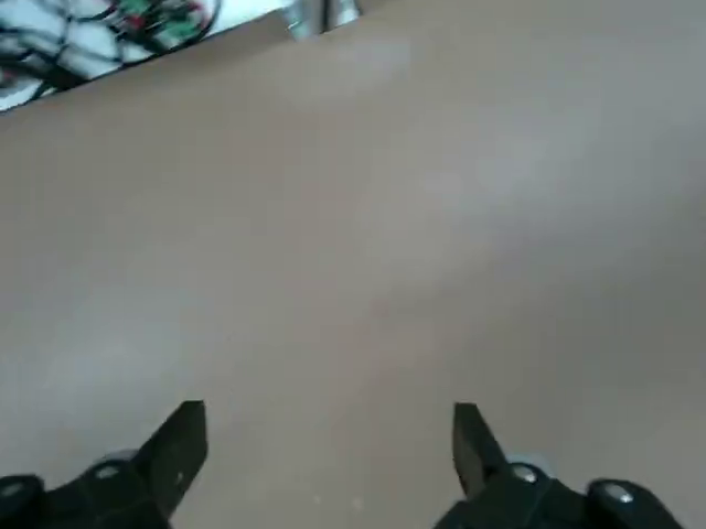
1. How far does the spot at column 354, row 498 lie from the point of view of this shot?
45.0 centimetres.
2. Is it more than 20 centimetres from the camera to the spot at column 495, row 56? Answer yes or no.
Yes.
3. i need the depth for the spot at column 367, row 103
46.5 centimetres.
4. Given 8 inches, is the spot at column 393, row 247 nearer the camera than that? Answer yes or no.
No.
